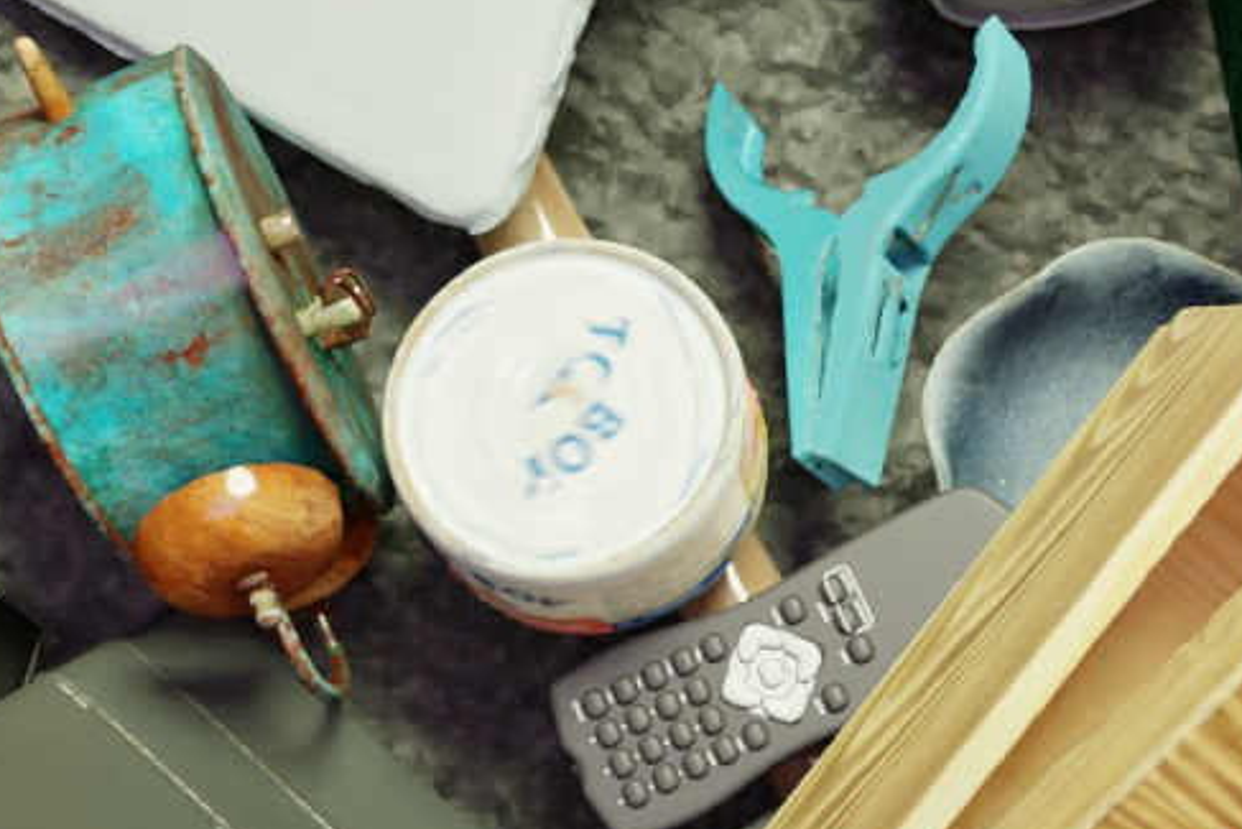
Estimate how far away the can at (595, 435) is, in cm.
55.1
